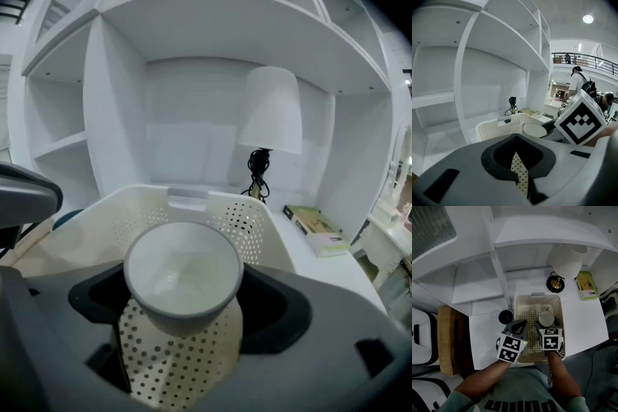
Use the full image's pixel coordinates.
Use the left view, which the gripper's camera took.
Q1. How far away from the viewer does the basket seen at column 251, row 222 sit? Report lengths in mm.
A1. The distance from the camera to the basket seen at column 251, row 222 is 205 mm.

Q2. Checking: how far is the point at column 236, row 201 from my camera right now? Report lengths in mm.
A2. Measured from the camera, the point at column 236, row 201 is 203 mm away.

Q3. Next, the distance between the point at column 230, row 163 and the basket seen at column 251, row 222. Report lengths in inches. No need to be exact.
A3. The direct distance between the point at column 230, row 163 and the basket seen at column 251, row 222 works out to 11 in.

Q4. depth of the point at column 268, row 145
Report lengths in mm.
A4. The camera sees the point at column 268, row 145 at a depth of 207 mm.

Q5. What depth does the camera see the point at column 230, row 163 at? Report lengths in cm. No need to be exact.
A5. From the lens, the point at column 230, row 163 is about 41 cm away.

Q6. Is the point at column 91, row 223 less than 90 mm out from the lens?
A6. no

